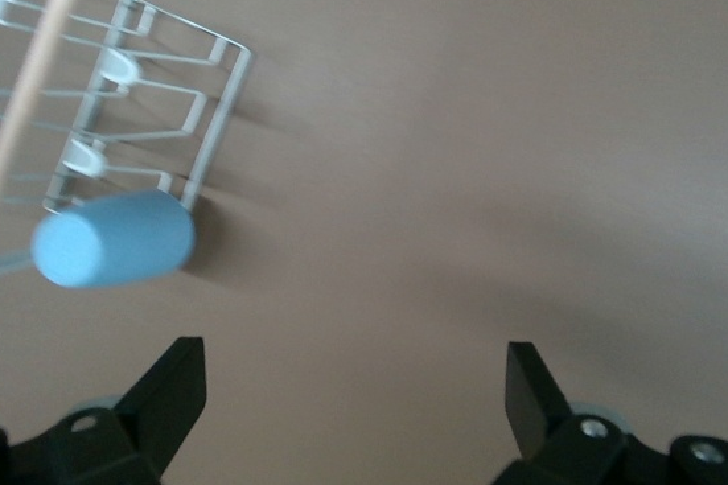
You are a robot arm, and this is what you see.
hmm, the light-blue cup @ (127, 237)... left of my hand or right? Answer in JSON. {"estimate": "left"}
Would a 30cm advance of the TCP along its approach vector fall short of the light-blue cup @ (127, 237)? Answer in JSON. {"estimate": false}
